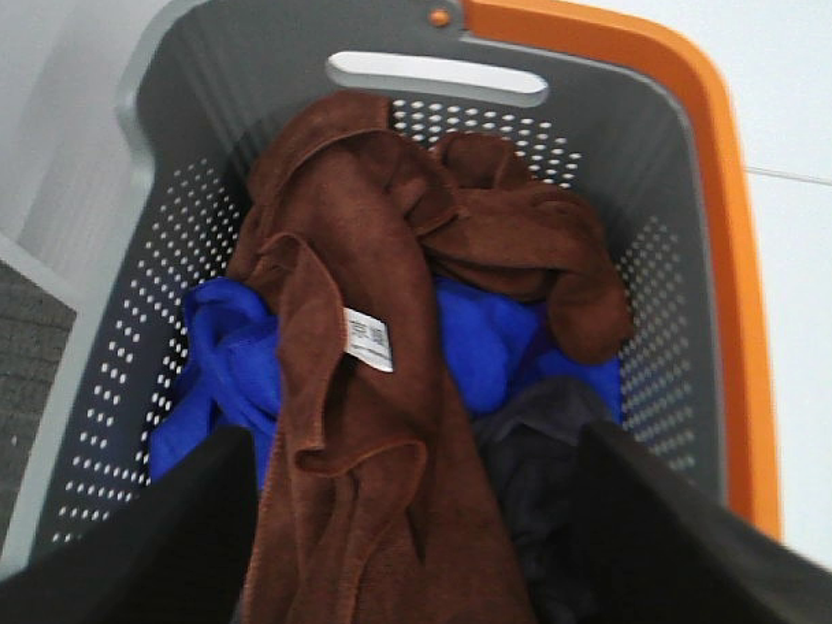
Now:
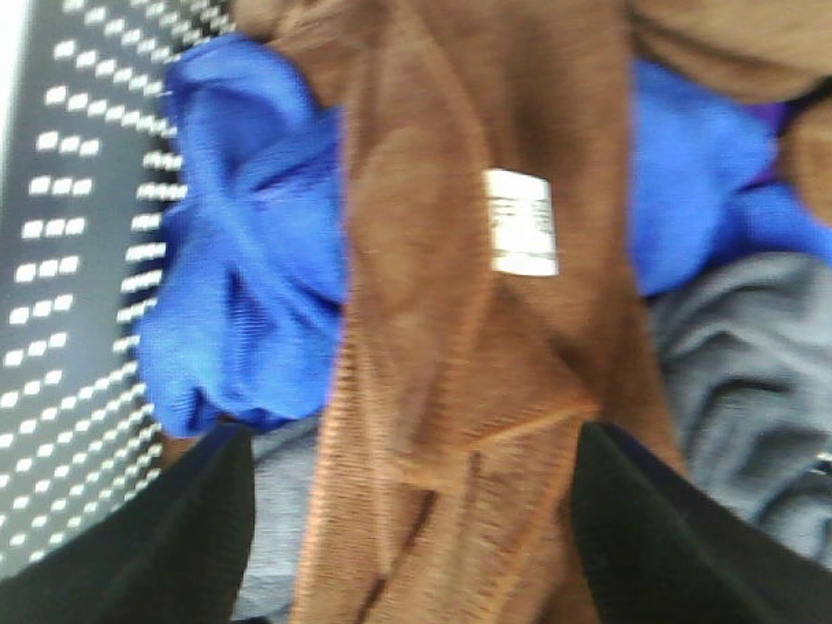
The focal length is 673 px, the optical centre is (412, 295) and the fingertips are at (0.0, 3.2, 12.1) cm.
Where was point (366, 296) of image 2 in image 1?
[287, 386]
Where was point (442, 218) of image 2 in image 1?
[324, 338]
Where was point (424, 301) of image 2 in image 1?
[314, 379]
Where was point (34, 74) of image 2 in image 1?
[120, 291]
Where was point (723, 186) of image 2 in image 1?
[509, 343]
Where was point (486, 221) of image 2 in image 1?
[344, 332]
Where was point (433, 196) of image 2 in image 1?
[321, 330]
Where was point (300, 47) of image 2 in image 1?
[260, 282]
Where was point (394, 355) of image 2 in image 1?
[301, 415]
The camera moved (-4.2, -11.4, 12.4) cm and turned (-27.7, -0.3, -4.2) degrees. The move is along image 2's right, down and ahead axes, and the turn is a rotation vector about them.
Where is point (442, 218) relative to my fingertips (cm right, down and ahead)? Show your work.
Match in image 1: (324, 338)
Lens distortion: small
With the camera's turn undone = (324, 338) rotated by (27.7, 0.3, 4.2) degrees = (329, -12)
Disparity in y = -12 − 218 = -230 px
Pixels from centre = -12 − 295 = -307 px
Depth = (focal length × move down − pixels from centre × move ahead) / disparity = (673 × (-11.4) − (-307) × 12.4) / (-230) = (-7672.2 − (-3806.8)) / (-230) = -3865.4 / (-230) = 16.8 cm
Right of the camera = (x − centre x) × depth / focal length = (442 − 412) × 16.8 / 673 = 0.7 cm
Down from the camera = (y − centre y) × depth / focal length = (218 − 295) × 16.8 / 673 = -1.9 cm
From the fingertips = (right, down, depth) − fingertips = (0.7, -1.9, 16.8) − (0.0, 3.2, 12.1) = (0.7, -5.1, 4.7) cm
Is that point where the fingertips would close? no
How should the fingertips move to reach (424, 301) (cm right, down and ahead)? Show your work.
Match in image 1: (314, 379)
Lens distortion: small
With the camera's turn undone = (314, 379) rotated by (27.7, 0.3, 4.2) degrees = (318, 35)
Disparity in y = 35 − 301 = -266 px
Pixels from centre = 35 − 295 = -260 px
Depth = (focal length × move down − pixels from centre × move ahead) / disparity = (673 × (-11.4) − (-260) × 12.4) / (-266) = (-7672.2 − (-3224)) / (-266) = -4448.2 / (-266) = 16.7 cm
Right of the camera = (x − centre x) × depth / focal length = (424 − 412) × 16.7 / 673 = 0.3 cm
Down from the camera = (y − centre y) × depth / focal length = (301 − 295) × 16.7 / 673 = 0.1 cm
From the fingertips = (right, down, depth) − fingertips = (0.3, 0.1, 16.7) − (0.0, 3.2, 12.1) = (0.3, -3.1, 4.6) cm
Is that point where the fingertips would close? no
